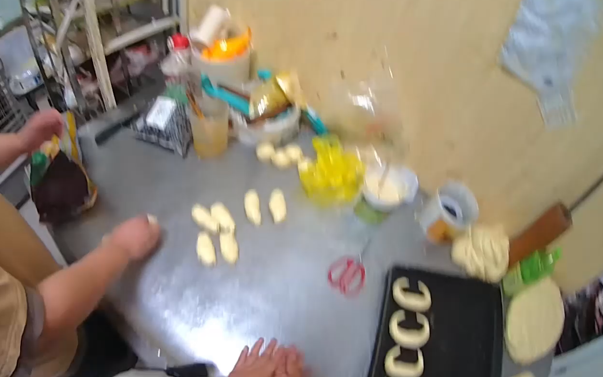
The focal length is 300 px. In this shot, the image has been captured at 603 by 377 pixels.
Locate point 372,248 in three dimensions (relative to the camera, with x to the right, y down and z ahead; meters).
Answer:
(0.186, 0.159, 0.754)

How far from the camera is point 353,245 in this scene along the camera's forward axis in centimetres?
75.1

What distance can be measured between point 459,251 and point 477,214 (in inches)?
4.79

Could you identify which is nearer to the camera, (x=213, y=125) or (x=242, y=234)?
(x=242, y=234)

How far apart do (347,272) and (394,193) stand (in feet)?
0.818

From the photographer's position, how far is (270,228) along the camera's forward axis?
2.397 ft

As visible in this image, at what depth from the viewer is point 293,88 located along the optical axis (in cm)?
84.4

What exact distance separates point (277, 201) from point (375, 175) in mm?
279

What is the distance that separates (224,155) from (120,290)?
473 millimetres

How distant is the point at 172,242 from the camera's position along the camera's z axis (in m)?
0.643

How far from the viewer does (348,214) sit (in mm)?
791

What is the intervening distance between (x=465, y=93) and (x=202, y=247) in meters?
0.749

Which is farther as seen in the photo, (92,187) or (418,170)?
(418,170)

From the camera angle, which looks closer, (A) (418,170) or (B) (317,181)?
(B) (317,181)

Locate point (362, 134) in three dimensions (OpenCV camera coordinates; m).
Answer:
(0.178, -0.154, 0.844)

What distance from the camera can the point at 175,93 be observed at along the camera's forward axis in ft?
2.677

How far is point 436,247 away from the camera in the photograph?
0.779 meters

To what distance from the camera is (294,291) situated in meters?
0.650

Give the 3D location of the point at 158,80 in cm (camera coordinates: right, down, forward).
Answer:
(-53.7, -40.4, 97.8)

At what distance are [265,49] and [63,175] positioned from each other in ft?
2.412

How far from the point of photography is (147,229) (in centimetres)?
55.9
